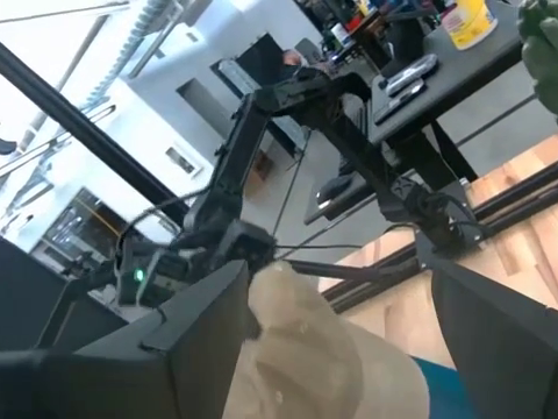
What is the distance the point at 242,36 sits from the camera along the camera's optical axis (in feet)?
18.186

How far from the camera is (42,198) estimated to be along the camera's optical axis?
4980 millimetres

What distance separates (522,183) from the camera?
2.121 ft

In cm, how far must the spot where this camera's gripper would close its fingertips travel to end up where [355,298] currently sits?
72.4

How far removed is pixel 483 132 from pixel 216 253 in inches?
105.93

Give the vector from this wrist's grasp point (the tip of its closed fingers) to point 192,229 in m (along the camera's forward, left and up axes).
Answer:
(0.345, 0.120, -0.005)

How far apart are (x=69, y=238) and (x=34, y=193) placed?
681 millimetres

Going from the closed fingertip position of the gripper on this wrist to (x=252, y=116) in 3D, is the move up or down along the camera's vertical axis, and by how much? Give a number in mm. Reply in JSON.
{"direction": "up", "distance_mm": 146}

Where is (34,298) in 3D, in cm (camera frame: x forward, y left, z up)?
(211.9, 131.5, -48.1)

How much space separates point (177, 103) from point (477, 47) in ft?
17.559

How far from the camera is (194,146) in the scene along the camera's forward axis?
19.137 feet

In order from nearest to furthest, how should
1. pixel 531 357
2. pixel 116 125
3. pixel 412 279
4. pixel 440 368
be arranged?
pixel 531 357 < pixel 440 368 < pixel 412 279 < pixel 116 125

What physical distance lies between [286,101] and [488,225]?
16.28 inches

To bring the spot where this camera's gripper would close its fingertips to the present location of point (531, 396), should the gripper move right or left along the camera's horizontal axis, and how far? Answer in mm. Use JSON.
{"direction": "right", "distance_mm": 27}

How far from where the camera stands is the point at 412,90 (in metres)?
0.989

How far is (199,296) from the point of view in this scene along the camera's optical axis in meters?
0.080

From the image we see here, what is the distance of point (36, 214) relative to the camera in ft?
16.342

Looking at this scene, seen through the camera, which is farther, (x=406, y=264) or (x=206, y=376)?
(x=406, y=264)

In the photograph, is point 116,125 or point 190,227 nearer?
point 190,227

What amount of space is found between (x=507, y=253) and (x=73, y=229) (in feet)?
17.821

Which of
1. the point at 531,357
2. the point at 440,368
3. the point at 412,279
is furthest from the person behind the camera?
the point at 412,279

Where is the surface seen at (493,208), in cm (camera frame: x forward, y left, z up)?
(66.0, -39.3, 0.1)

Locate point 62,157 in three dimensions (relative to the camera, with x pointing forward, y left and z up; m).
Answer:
(4.965, 2.732, 0.654)

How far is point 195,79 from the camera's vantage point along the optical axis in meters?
5.718

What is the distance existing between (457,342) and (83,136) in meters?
0.736

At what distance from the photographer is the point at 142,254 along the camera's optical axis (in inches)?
16.84

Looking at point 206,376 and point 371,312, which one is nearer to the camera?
point 206,376
